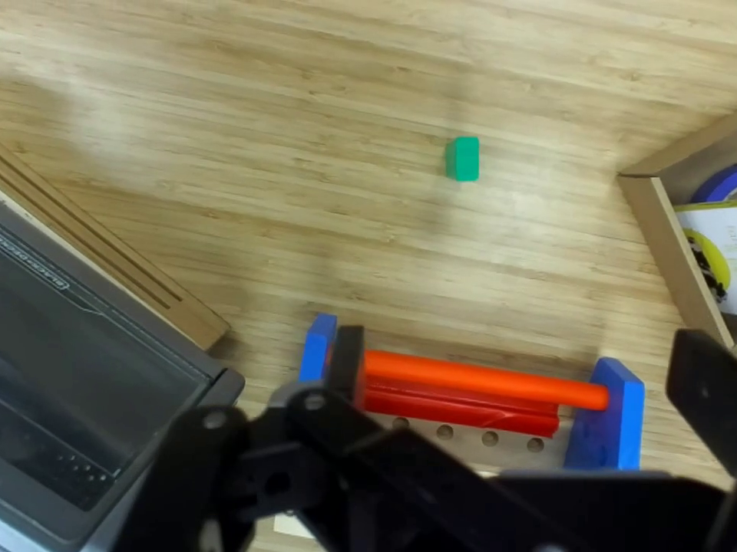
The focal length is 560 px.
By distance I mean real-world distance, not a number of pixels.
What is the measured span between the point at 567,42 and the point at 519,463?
1.202ft

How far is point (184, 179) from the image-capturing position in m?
0.483

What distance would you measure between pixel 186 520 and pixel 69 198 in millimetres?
474

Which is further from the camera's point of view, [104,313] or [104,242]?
[104,242]

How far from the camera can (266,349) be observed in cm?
51.2

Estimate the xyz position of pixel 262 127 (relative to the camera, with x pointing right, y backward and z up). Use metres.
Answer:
(-0.086, -0.468, 0.121)

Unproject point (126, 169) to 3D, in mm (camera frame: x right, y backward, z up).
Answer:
(-198, -484, 88)

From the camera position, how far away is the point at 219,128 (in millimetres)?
471

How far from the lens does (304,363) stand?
0.413m

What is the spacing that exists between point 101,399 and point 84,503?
140mm

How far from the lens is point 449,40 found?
1.450 feet

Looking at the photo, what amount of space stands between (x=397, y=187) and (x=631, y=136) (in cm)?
19.6

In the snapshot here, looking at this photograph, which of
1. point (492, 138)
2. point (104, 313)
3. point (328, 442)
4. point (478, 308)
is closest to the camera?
point (328, 442)

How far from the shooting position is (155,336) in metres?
0.414

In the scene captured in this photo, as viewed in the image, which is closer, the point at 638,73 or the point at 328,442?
the point at 328,442

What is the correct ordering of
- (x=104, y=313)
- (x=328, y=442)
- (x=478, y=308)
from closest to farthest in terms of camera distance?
(x=328, y=442)
(x=104, y=313)
(x=478, y=308)

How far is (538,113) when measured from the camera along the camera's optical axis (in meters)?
0.448

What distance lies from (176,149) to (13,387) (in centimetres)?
21.4

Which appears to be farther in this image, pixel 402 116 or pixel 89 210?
pixel 89 210

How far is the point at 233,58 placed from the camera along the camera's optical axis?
45.8 cm

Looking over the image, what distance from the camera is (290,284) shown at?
496 millimetres

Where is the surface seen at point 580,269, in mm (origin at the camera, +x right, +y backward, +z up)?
(183, -472, 6)

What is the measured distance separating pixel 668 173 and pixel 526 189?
115 millimetres
